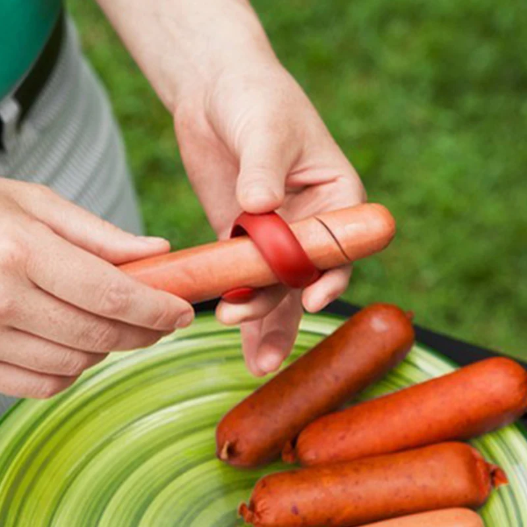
Q: depth from camera for the red hot dog cutter ring
Use a full sentence.
A: The red hot dog cutter ring appears at a camera distance of 0.643m.
Q: The browned sausage located at column 252, row 266 to the grilled sausage located at column 315, row 385, how far? Use a full sentence.
A: A straight line from the browned sausage located at column 252, row 266 to the grilled sausage located at column 315, row 385 would be 0.099m long.
Q: What's the depth to the grilled sausage located at column 315, row 385? Use a full sentence.
A: By my estimate, the grilled sausage located at column 315, row 385 is 0.725m from the camera.
Q: Need to know if the browned sausage located at column 252, row 266 is further from the camera than the spot at column 66, row 78. (yes/no)
A: no
